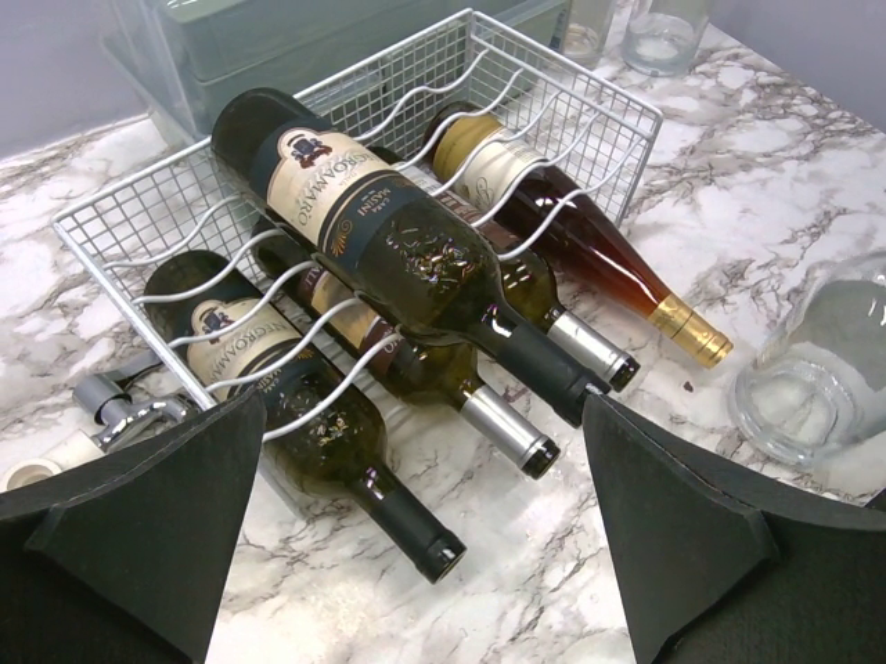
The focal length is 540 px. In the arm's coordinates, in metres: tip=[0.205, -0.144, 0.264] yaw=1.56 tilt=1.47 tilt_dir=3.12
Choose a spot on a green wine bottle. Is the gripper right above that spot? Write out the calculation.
Green wine bottle: pixel (382, 235)
Spot straight below the gripper: (428, 564)
Offset right in the picture ≈ -0.026 m
Offset up in the picture ≈ 0.143 m
Picture right, in the arm's axes = (cos(yaw), sin(yaw)) = (cos(1.56), sin(1.56)) = (0.011, 1.000)
Picture up, in the arm's axes = (-sin(yaw), cos(yaw)) = (-1.000, 0.011)
Move = offset right × picture right + offset up × picture up = -0.026 × (0.011, 1.000) + 0.143 × (-1.000, 0.011) = (-0.143, -0.024) m
Goal = tip + move = (0.205, -0.144) + (-0.143, -0.024) = (0.062, -0.168) m
Distance to move = √((-0.143)² + (-0.024)²) = 0.145 m
Lined up (within 0.02 m)? 0.145 ≥ 0.02, so no
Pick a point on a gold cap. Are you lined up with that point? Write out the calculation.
Gold cap: pixel (672, 317)
Spot straight below the gripper: (428, 564)
Offset right in the picture ≈ 0.190 m
Offset up in the picture ≈ 0.186 m
Picture right, in the arm's axes = (cos(yaw), sin(yaw)) = (cos(1.56), sin(1.56)) = (0.011, 1.000)
Picture up, in the arm's axes = (-sin(yaw), cos(yaw)) = (-1.000, 0.011)
Move = offset right × picture right + offset up × picture up = 0.190 × (0.011, 1.000) + 0.186 × (-1.000, 0.011) = (-0.184, 0.192) m
Goal = tip + move = (0.205, -0.144) + (-0.184, 0.192) = (0.021, 0.048) m
Distance to move = √((-0.184)² + 0.192²) = 0.266 m
Lined up (within 0.02 m)? 0.266 ≥ 0.02, so no
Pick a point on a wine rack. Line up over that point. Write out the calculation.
Wine rack: pixel (410, 86)
Spot straight below the gripper: (428, 564)
Offset right in the picture ≈ -0.020 m
Offset up in the picture ≈ 0.380 m
Picture right, in the arm's axes = (cos(yaw), sin(yaw)) = (cos(1.56), sin(1.56)) = (0.011, 1.000)
Picture up, in the arm's axes = (-sin(yaw), cos(yaw)) = (-1.000, 0.011)
Move = offset right × picture right + offset up × picture up = -0.020 × (0.011, 1.000) + 0.380 × (-1.000, 0.011) = (-0.380, -0.016) m
Goal = tip + move = (0.205, -0.144) + (-0.380, -0.016) = (-0.175, -0.160) m
Distance to move = √((-0.380)² + (-0.016)²) = 0.380 m
Lined up already (within 0.02 m)? 0.380 ≥ 0.02, so no
